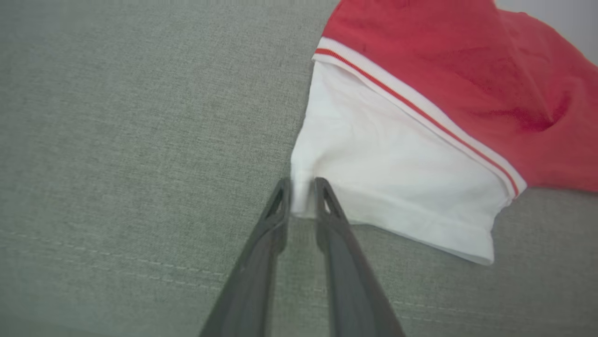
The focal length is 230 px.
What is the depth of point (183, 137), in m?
0.134
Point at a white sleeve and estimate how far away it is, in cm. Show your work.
Position in the image: (397, 159)
Edge pixels: (298, 134), (505, 188)
Size in pixels = √((505 - 298)² + (188 - 134)²) = 214 px
Actual size ≈ 13.8 cm
Depth = focal length × actual size / size in pixels = 230 × 13.8 / 214 = 14.8 cm
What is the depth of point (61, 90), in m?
0.133
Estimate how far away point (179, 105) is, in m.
0.142
